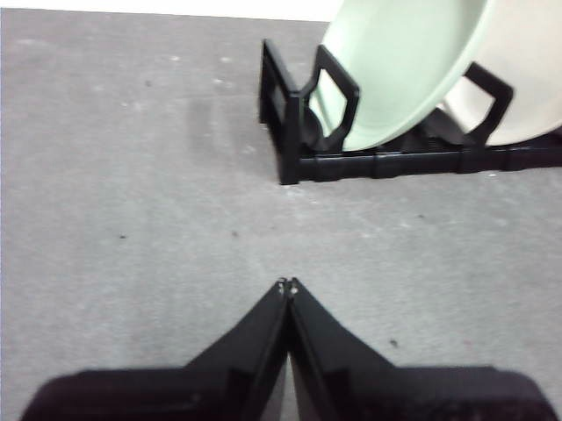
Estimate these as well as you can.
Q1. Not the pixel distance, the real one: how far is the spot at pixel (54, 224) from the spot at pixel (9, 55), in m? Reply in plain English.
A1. The Euclidean distance from the spot at pixel (54, 224) to the spot at pixel (9, 55) measures 0.320m.

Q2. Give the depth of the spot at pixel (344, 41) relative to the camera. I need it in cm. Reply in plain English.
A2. From where the picture was taken, the spot at pixel (344, 41) is about 39.3cm away.

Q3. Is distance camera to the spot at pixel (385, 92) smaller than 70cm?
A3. Yes

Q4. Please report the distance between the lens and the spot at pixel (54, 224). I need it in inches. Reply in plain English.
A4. From the lens, the spot at pixel (54, 224) is about 10.5in away.

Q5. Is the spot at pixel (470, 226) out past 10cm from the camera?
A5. Yes

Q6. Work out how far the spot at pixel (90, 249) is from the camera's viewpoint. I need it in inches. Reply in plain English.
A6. The camera is separated from the spot at pixel (90, 249) by 10.0in.

